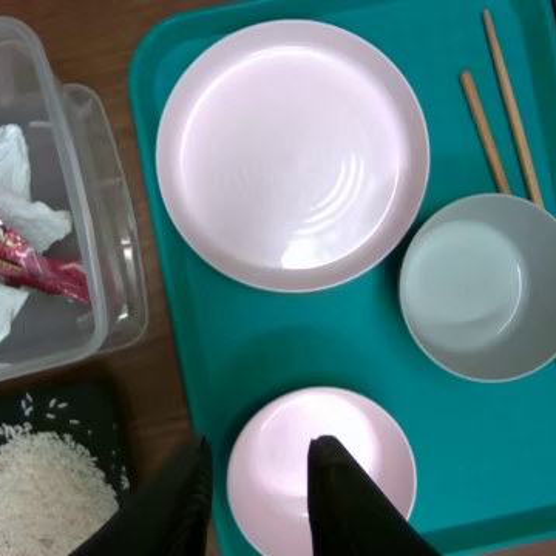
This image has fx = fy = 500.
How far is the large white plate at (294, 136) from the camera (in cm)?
34.6
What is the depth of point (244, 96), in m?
0.359
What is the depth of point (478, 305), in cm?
36.0
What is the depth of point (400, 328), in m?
0.365
